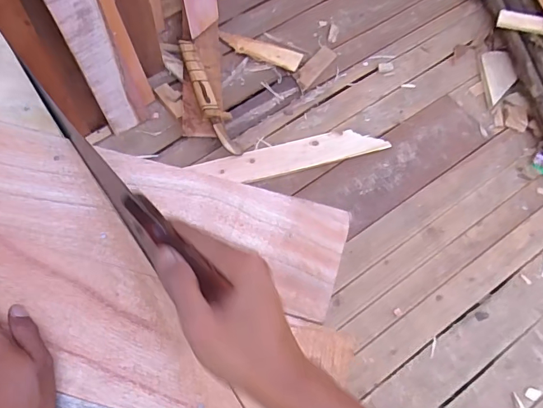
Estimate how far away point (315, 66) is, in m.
1.485
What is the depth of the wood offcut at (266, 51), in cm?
151.5
